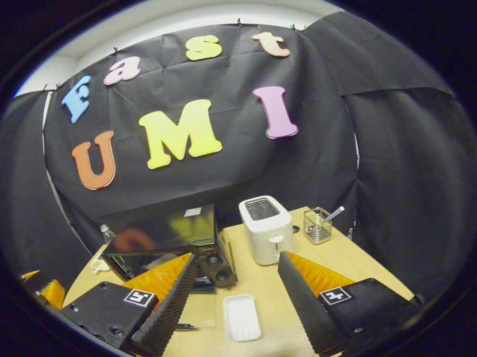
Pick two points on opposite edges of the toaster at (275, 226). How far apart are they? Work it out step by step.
Actual span: about 12.0 cm
Opposite edges: (248, 235), (292, 222)
Span in the image = sqrt((292 - 248)^2 + (235 - 222)^2) = 46 px
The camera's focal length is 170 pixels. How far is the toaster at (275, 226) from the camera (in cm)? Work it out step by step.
Distance = focal length * actual span / span in the image = 170 * 12.0 / 46 = 44.3 cm
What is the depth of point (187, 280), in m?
0.107
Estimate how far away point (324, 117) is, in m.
0.715
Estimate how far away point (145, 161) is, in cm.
68.7
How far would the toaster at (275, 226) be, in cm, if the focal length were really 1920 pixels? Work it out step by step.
Distance = focal length * actual span / span in the image = 1920 * 12.0 / 46 = 500.9 cm
